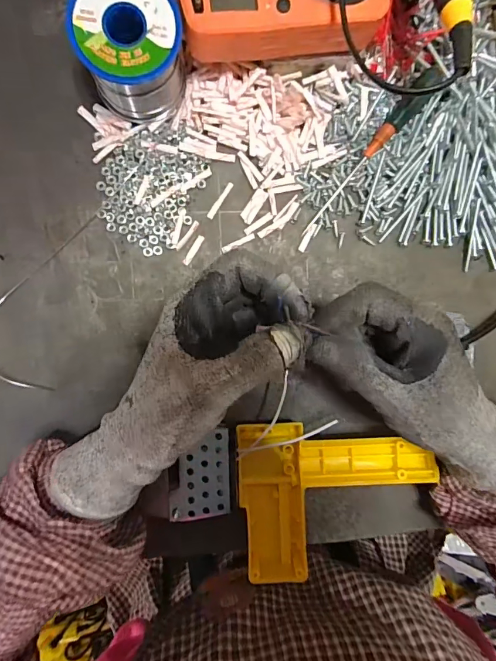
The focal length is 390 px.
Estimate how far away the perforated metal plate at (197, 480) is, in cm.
27.9
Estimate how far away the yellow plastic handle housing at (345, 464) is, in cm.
29.7
